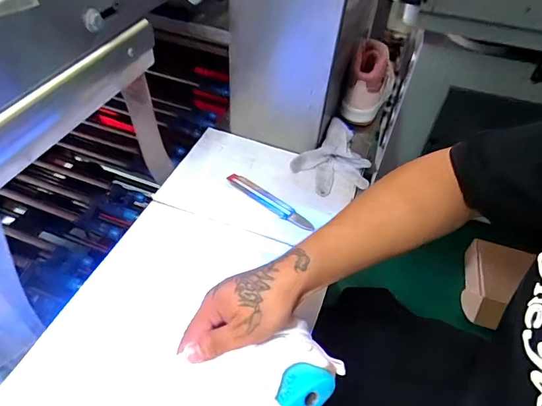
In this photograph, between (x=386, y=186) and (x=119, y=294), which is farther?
(x=119, y=294)

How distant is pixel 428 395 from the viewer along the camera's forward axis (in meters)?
0.525

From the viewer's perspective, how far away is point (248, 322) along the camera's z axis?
1.187 feet

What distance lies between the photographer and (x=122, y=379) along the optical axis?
0.466m

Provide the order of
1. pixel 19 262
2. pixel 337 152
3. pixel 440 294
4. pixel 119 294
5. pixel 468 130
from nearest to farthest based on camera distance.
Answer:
pixel 119 294, pixel 19 262, pixel 337 152, pixel 468 130, pixel 440 294

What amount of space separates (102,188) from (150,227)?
157 millimetres

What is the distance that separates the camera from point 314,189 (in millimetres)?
644

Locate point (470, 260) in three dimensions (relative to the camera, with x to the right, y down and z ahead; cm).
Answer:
(67.7, 19.4, 130.4)

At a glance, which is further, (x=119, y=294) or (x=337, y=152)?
(x=337, y=152)

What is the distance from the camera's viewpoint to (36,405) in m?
0.423

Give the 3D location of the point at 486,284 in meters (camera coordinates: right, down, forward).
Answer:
(0.714, 0.270, 1.274)

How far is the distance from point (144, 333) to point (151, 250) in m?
0.119

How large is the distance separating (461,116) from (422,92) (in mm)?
160

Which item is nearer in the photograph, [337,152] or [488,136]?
[488,136]

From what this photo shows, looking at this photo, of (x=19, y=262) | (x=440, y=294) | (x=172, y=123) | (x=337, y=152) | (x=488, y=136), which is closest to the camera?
(x=488, y=136)

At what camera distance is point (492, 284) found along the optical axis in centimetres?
126.5

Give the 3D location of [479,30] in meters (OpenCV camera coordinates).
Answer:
(0.442, -0.365, 0.813)

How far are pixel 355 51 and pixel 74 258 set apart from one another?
1.888 feet

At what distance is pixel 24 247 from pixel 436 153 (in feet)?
1.976

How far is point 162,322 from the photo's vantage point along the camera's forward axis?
50.8 centimetres

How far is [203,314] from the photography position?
1.278 ft

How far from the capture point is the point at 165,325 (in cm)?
50.5

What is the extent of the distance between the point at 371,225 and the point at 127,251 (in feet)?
1.139
